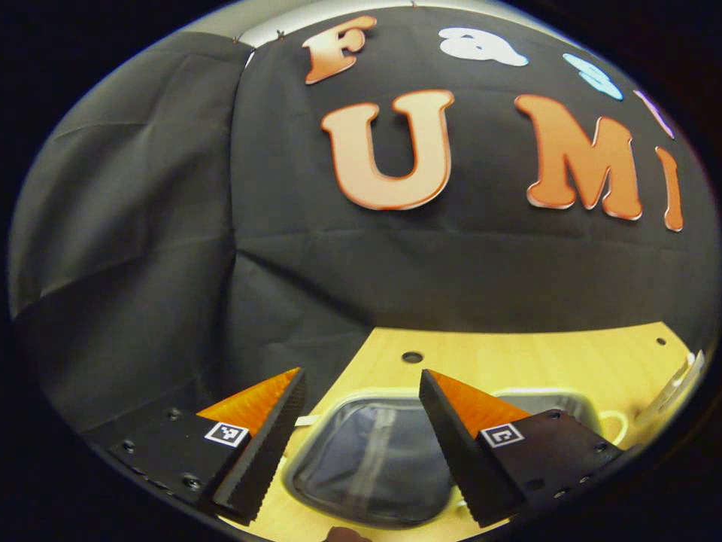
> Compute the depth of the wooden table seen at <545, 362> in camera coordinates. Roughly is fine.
The camera is 44 cm from the wooden table seen at <545, 362>.
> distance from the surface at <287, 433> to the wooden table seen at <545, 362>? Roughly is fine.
My estimate is 64 cm.
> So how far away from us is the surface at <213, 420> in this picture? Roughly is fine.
That's 7 cm.
